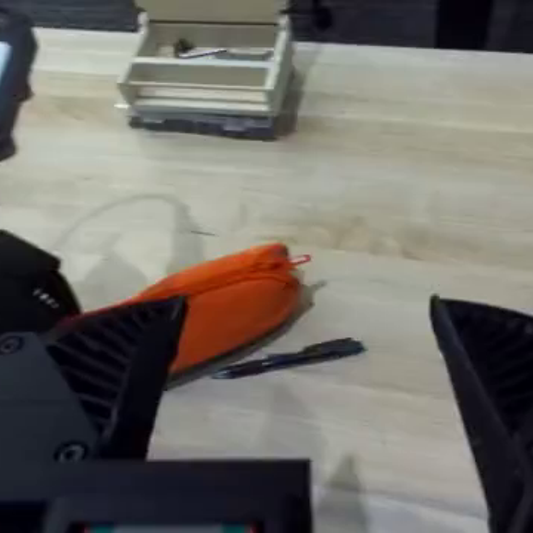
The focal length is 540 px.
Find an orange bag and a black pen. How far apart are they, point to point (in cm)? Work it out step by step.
Orange bag: at (240, 289), depth ≈ 46.3 cm
Black pen: at (338, 348), depth ≈ 50.4 cm
Gap in the image plane ≈ 10.4 cm
Depth gap = 50.4 − 46.3 = 4.1 cm
Distance = √(gap in the image plane² + depth gap²) = √(10.4² + 4.1²) = 11.2 cm
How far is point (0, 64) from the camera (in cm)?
29.0
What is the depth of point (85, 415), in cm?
12.1
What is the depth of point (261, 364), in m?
0.506
